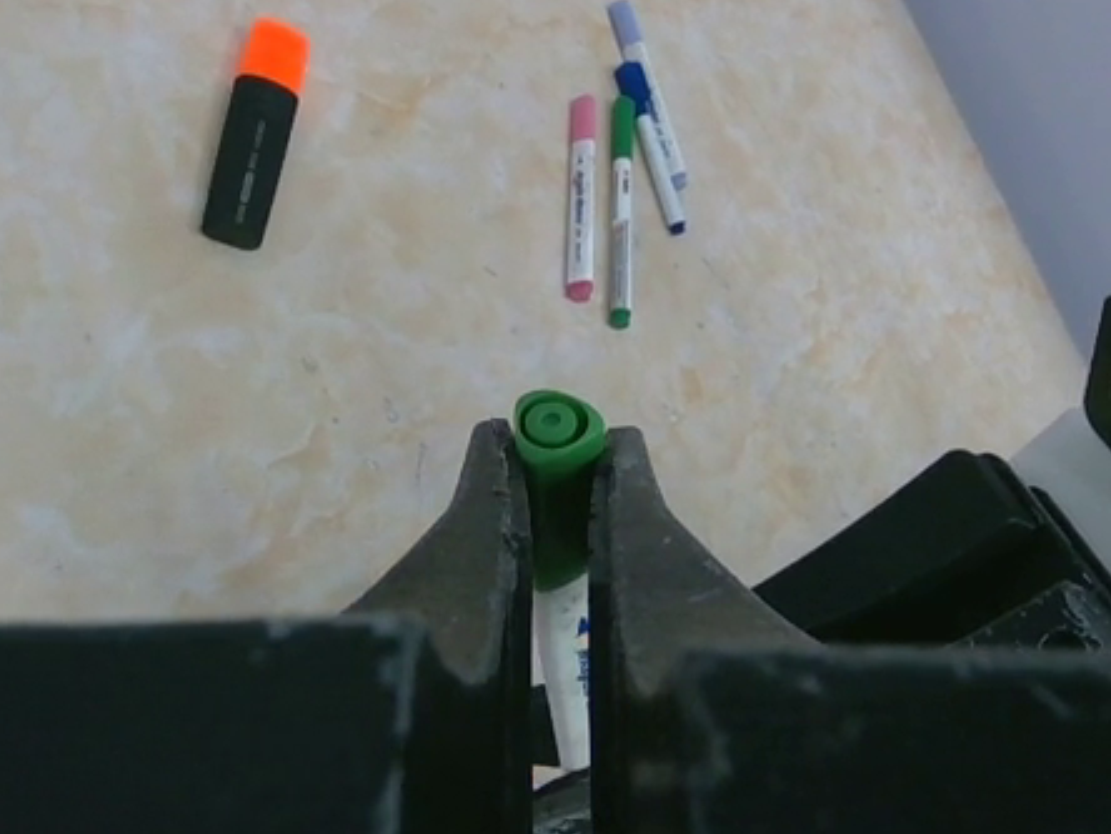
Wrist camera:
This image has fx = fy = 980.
Who's farther from the camera here, the green cap at x=559, y=429 or the orange-capped highlighter? -> orange-capped highlighter
How long would a straight line from the white pen at x=626, y=23 to the green cap at x=559, y=429 be? (in cm) -> 49
the orange-capped highlighter broader than 4 cm -> No
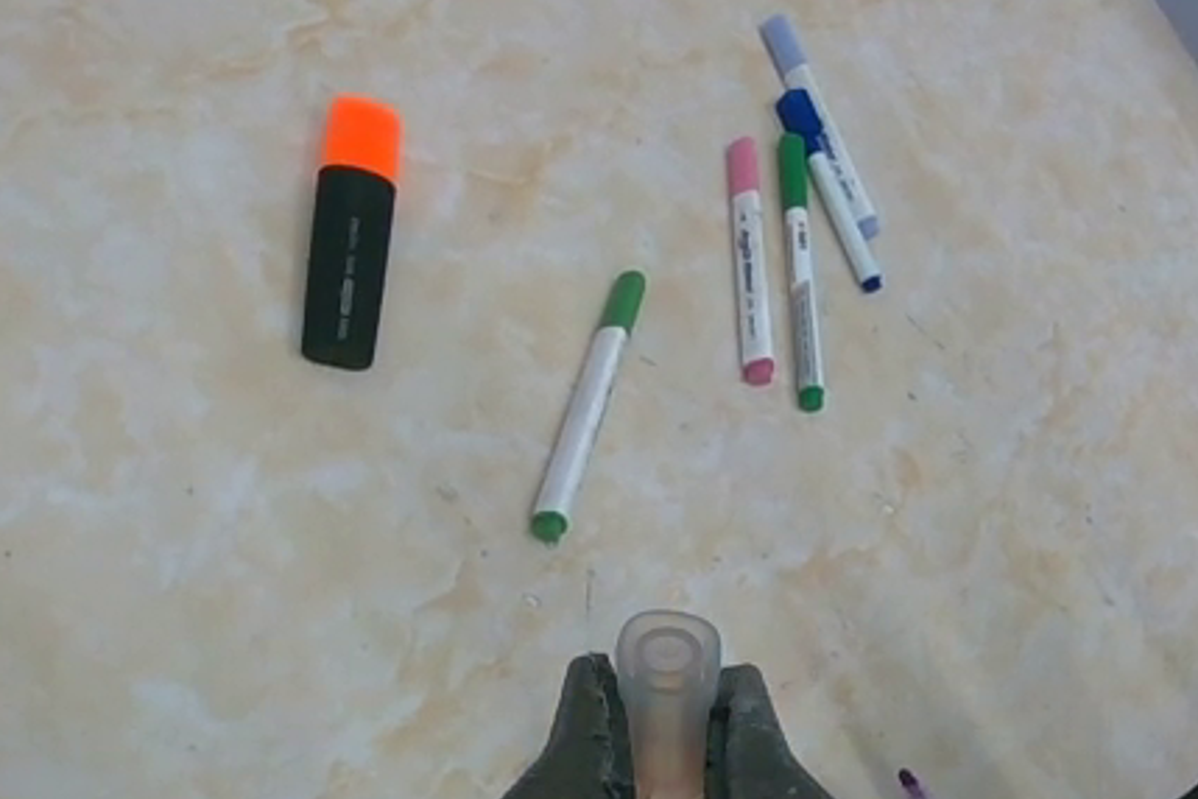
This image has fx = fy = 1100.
Who's farther from the camera here, the green cap at x=794, y=194 or the orange-capped highlighter? -> green cap
How long would a straight line from the green cap at x=794, y=194 to the white pen at x=777, y=32 be? (in cm) -> 10
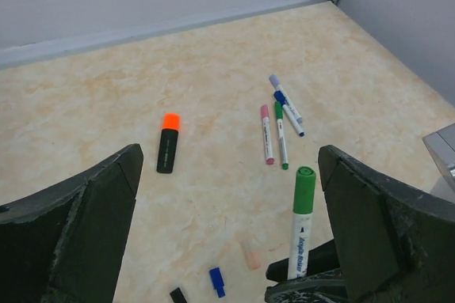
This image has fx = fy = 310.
Who's farther from the camera here, the green cap at x=306, y=176 or the white pen at x=269, y=153? -> white pen
How long would a straight line from the green cap at x=306, y=176 to the orange-capped highlighter at x=172, y=119 be? (in cm) -> 36
